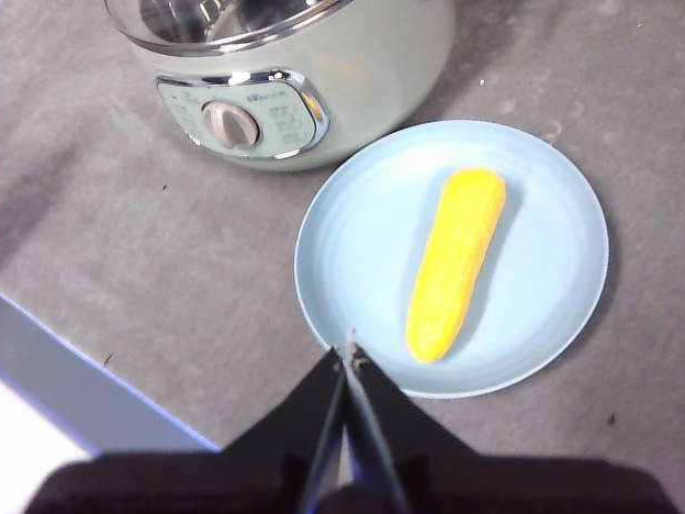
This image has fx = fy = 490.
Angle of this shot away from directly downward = 32°
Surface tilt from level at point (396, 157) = 42°
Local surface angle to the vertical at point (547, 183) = 57°
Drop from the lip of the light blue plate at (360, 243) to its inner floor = 1.9 centimetres
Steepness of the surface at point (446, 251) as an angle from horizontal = 4°
